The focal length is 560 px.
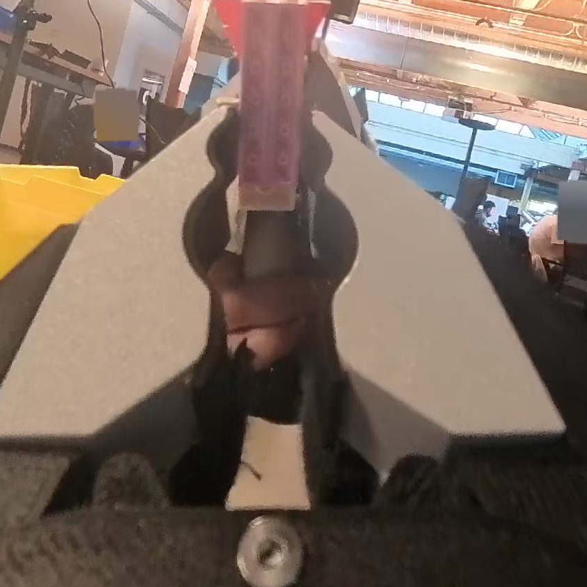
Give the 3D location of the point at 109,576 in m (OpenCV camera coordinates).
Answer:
(-0.016, 0.023, 0.055)

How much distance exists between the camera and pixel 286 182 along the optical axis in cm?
14.5

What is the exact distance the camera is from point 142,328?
7.9 centimetres

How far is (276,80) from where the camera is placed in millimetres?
130

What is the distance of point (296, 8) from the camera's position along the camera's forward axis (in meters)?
0.114

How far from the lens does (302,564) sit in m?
0.057

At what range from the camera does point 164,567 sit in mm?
55

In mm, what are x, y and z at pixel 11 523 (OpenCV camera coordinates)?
(-28, 21, 61)

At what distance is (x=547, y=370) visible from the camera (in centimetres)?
7.6

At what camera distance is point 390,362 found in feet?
0.249

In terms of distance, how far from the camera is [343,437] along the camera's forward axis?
0.276 ft
